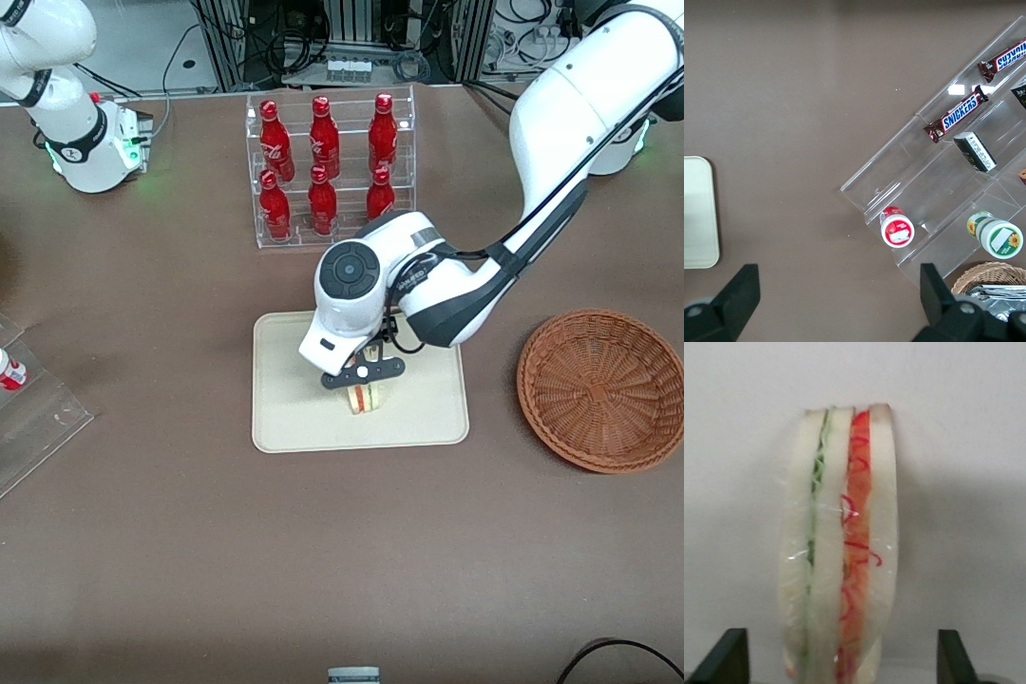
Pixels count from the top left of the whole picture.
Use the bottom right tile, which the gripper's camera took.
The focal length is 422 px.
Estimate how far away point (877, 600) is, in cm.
17.0
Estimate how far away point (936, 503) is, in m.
0.24
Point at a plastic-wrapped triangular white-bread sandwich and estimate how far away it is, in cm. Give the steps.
Position in the image: (838, 569)
Endpoints: (777, 583), (895, 583)
Size in the image = 895 - 777 = 118 px
True size ≈ 4.8 cm
Depth = focal length * true size / size in the image = 422 * 4.8 / 118 = 17.2 cm
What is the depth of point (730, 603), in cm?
25.7
